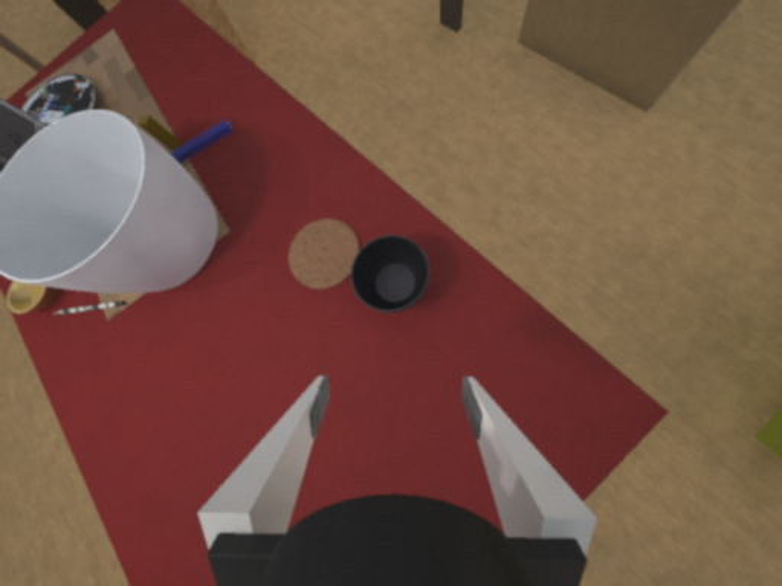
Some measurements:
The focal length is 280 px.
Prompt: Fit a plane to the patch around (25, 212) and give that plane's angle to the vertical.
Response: 3°

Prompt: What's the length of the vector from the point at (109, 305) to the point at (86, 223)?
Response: 13 centimeters

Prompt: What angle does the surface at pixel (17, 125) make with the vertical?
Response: 0°

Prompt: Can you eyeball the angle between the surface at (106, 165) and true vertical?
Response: 9°

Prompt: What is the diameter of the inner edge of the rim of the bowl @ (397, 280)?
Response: 9 centimeters

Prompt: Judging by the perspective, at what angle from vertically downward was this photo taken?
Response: 16°

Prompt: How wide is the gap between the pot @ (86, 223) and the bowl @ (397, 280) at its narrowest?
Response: 23 centimeters

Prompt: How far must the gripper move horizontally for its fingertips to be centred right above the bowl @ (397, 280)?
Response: 12 centimeters

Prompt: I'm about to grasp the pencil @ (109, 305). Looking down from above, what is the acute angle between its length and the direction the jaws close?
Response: 6°

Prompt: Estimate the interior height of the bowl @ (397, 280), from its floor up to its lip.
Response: 5 centimeters

